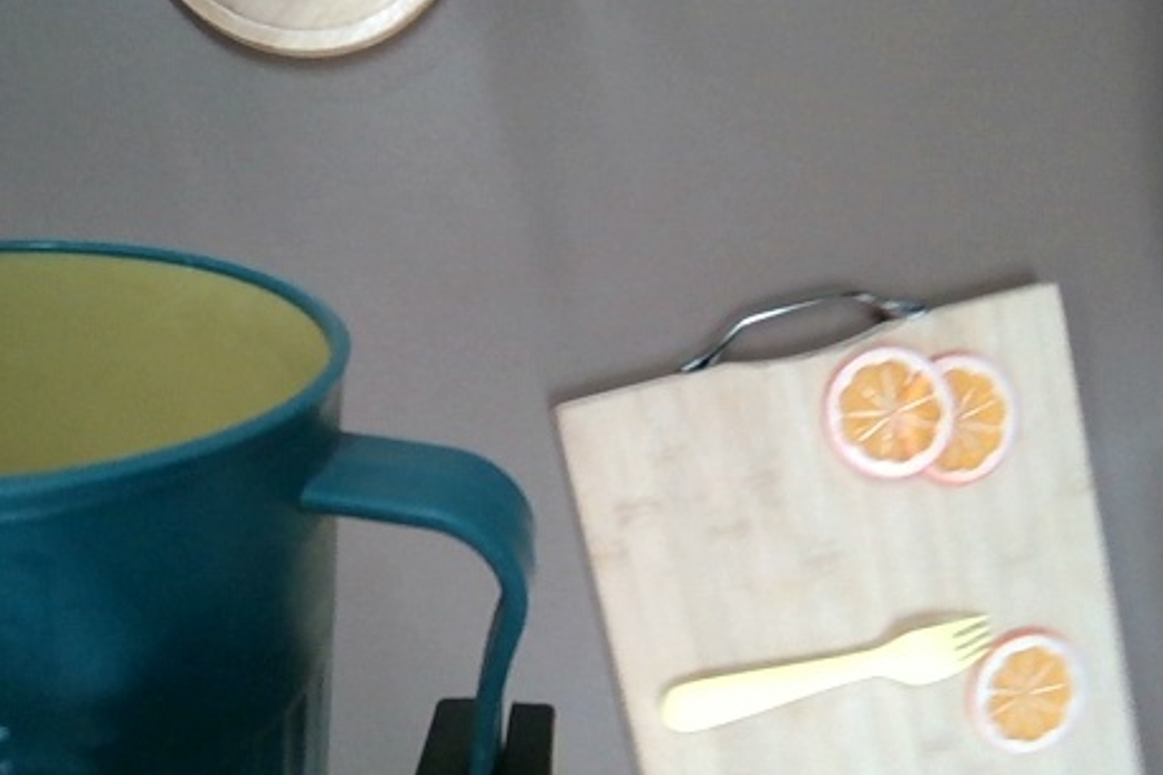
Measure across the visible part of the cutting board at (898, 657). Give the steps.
Physical size ~ 24.2 cm
Endpoints: (629, 718), (1116, 608)
Apparent size = sqrt((1116 - 629)**2 + (718 - 608)**2) = 499 px
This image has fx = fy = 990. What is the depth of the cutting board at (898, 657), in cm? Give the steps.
Depth = focal length * physical size / apparent size = 990 * 24.2 / 499 = 48.0 cm
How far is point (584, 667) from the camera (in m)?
0.45
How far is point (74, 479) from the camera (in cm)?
9.2
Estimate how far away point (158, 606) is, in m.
0.10
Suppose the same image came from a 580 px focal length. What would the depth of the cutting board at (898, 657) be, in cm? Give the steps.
Depth = focal length * physical size / apparent size = 580 * 24.2 / 499 = 28.1 cm
